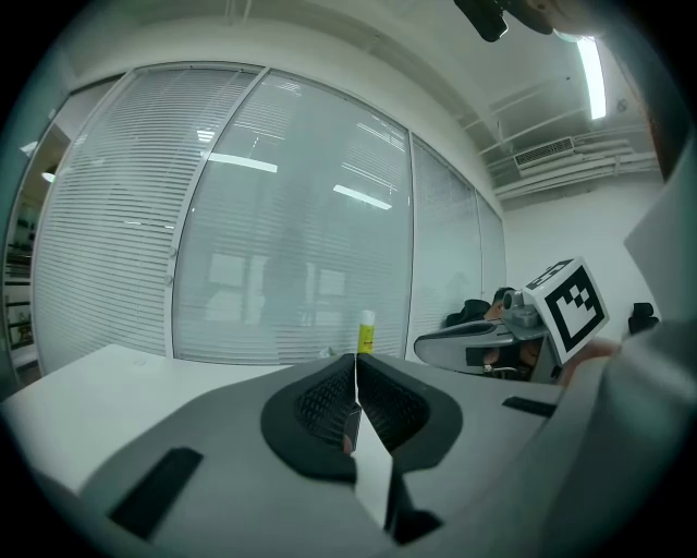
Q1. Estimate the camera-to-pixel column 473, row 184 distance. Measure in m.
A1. 1.501

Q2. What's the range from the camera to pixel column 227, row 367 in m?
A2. 0.444

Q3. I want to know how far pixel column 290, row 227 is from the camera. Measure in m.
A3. 0.608

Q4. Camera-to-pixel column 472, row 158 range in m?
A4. 1.631

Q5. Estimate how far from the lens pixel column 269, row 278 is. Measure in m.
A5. 0.570

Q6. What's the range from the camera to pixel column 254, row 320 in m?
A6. 0.538

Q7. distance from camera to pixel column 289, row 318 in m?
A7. 0.598

